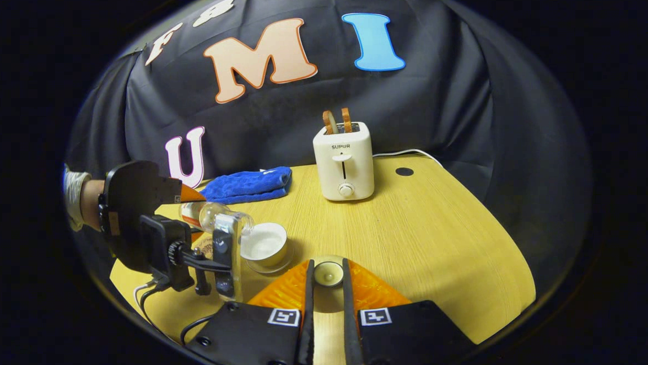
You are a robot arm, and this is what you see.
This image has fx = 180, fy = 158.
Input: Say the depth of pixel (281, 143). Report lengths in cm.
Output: 64.3 centimetres
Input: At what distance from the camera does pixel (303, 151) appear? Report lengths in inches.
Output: 25.7 inches
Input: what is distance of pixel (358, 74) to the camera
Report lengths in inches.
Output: 18.4 inches
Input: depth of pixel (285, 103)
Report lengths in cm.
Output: 55.3 centimetres
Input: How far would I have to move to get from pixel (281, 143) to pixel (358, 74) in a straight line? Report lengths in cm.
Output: 39.3 centimetres
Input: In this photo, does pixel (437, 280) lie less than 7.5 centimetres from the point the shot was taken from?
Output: no
